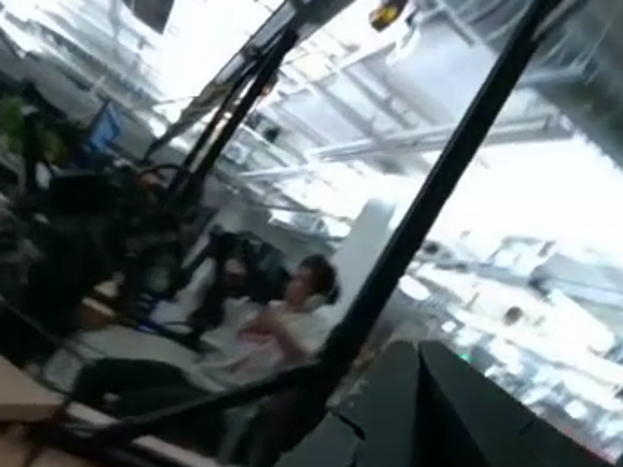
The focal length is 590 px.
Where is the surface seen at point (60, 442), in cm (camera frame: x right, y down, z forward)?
(-30.0, 25.2, 72.5)

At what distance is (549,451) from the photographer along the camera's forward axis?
0.202 feet

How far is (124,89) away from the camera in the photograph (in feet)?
16.74

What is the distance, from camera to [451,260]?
471.4cm

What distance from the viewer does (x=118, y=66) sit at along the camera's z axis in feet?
16.61

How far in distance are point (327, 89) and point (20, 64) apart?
2.46m

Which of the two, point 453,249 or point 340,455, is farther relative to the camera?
point 453,249

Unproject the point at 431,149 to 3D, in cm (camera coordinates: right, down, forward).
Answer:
(103.1, -70.9, 500.0)

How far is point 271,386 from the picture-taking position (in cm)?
79.3

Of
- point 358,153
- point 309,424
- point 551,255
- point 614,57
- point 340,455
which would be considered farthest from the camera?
point 358,153

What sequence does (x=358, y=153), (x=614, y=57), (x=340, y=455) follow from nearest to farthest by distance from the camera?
(x=340, y=455) < (x=614, y=57) < (x=358, y=153)

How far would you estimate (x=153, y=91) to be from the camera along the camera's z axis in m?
5.03

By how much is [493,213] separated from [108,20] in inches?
137.18

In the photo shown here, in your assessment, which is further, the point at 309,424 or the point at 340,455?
the point at 309,424

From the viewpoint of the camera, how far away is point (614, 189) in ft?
12.55

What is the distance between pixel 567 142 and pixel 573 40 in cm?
101.7

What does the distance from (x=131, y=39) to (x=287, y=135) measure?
57.70 inches

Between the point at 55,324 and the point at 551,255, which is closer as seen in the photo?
the point at 55,324

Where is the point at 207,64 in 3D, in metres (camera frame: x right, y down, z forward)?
(-0.822, -1.361, 4.967)

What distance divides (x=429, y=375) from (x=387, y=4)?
13.671 ft

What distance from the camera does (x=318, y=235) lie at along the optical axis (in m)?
5.25

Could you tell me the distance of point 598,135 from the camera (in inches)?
126.61

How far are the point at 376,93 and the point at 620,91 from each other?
2171 millimetres
